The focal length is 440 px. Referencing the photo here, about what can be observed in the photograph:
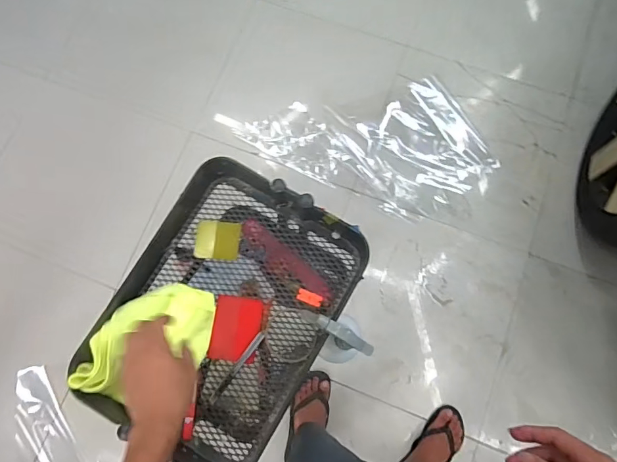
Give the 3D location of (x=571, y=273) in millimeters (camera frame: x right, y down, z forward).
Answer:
(807, 133, 1418)

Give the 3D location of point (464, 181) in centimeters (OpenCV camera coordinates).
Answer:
(52.1, -16.7, 152.2)

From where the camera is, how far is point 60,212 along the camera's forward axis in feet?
4.843

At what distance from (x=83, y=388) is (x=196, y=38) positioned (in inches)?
55.36

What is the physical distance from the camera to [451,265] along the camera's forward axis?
57.53 inches

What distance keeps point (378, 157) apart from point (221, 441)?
3.534ft

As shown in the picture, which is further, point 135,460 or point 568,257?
point 568,257

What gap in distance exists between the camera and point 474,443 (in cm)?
130.0

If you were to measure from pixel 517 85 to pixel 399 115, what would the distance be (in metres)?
0.463

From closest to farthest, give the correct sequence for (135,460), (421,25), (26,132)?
1. (135,460)
2. (26,132)
3. (421,25)

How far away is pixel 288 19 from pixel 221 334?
140.3cm

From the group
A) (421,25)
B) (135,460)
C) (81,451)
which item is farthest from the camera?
(421,25)

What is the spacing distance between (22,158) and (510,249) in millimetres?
1671

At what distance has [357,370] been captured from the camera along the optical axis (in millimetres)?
1363

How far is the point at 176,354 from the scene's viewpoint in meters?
0.567

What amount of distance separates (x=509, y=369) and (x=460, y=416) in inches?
8.35

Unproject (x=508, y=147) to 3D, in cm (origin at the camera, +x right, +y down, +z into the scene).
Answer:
(67.6, -28.2, 154.5)

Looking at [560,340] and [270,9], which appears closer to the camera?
[560,340]

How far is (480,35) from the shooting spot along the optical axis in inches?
63.60

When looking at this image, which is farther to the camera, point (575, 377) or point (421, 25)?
point (421, 25)

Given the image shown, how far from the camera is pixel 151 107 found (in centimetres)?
155.7

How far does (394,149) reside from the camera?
1.513m

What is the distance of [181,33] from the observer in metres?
1.623
